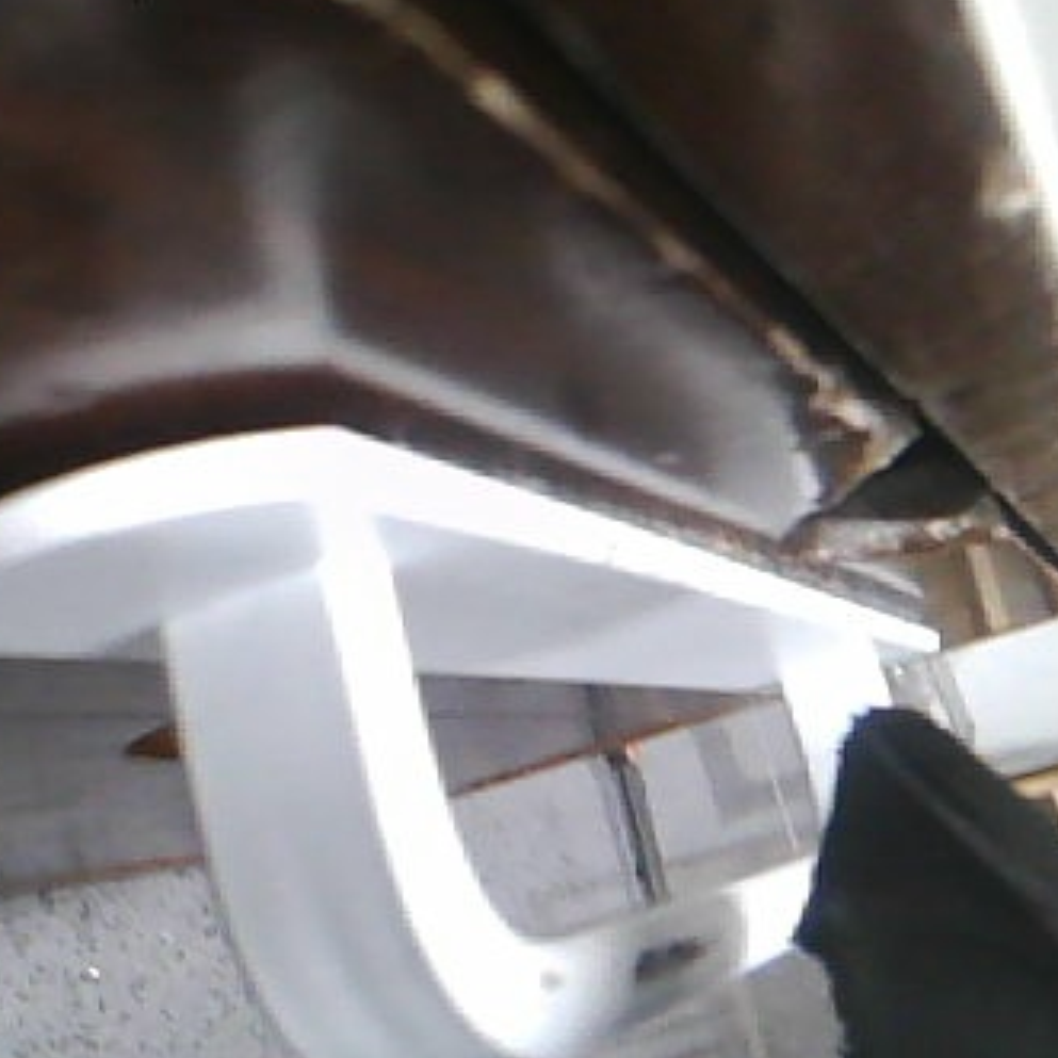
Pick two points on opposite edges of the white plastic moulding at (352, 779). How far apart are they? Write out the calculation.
Actual span ≈ 3.5 cm
Endpoints: (272, 1010), (460, 470)
Apparent span = √((460 - 272)² + (1010 - 470)²) = 572 px
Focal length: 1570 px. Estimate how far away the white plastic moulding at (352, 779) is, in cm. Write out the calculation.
Distance from the camera = focal length × actual span / apparent span = 1570 × 3.5 / 572 = 9.6 cm
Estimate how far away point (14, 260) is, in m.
0.062
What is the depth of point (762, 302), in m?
0.092
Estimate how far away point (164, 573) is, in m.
0.091
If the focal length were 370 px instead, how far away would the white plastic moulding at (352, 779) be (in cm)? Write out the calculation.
Distance from the camera = focal length × actual span / apparent span = 370 × 3.5 / 572 = 2.3 cm
